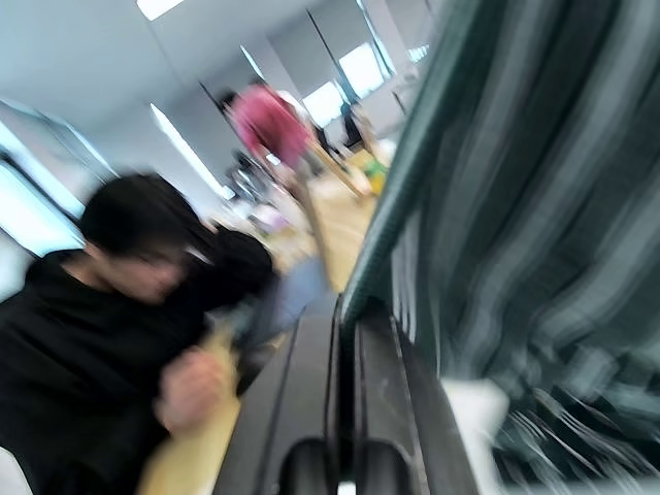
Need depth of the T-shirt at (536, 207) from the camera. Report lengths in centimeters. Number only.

12

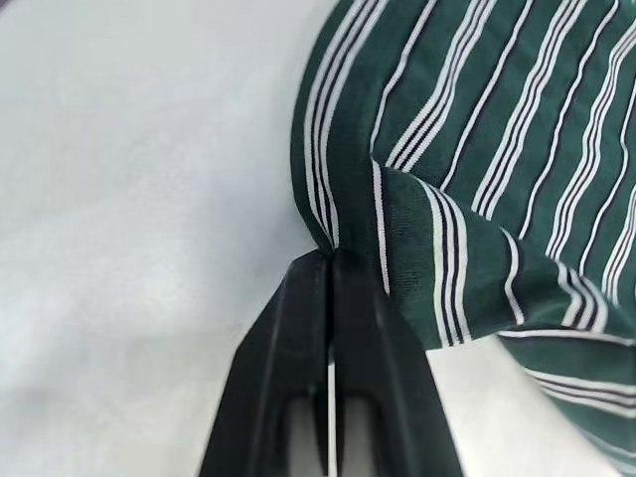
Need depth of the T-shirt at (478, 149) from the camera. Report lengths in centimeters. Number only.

13

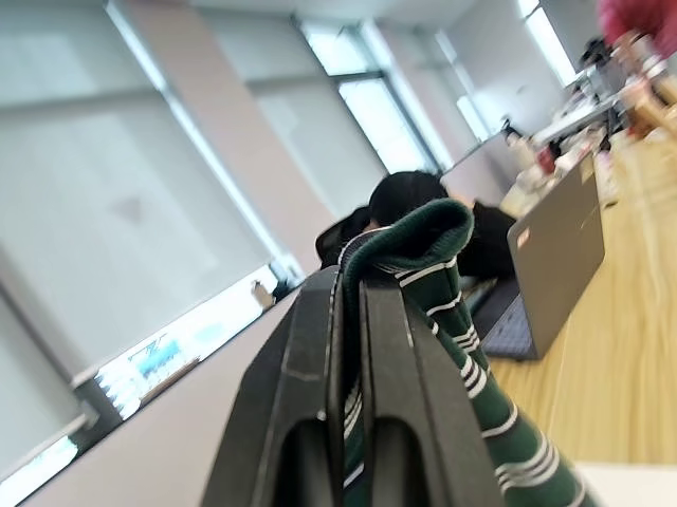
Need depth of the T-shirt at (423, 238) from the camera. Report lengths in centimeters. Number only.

9

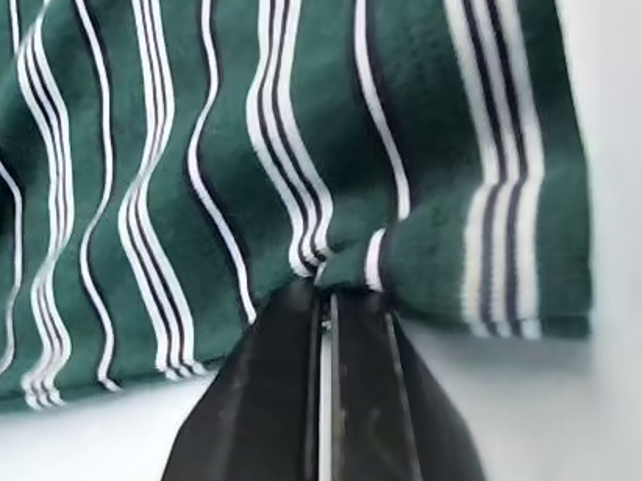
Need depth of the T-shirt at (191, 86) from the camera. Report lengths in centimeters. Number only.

11

